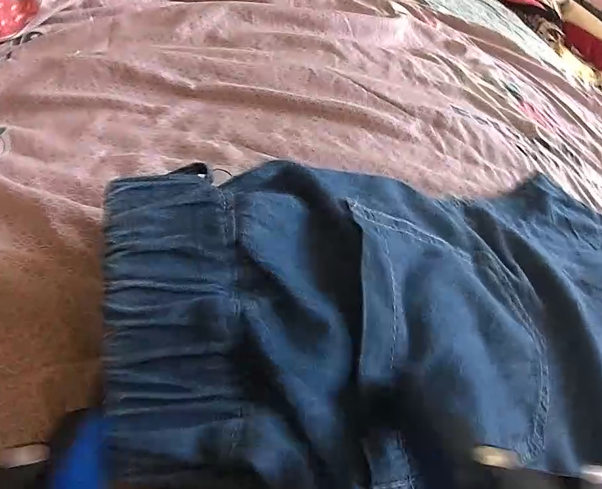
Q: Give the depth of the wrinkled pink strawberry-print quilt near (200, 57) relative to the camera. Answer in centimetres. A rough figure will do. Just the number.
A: 26
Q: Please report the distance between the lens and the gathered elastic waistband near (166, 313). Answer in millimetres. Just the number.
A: 92
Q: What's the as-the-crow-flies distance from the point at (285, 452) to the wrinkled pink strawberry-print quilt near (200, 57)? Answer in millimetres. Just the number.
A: 257
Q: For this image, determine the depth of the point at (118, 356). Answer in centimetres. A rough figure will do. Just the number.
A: 9
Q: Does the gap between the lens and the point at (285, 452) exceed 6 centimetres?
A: Yep.
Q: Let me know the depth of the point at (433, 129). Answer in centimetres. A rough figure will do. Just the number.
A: 28
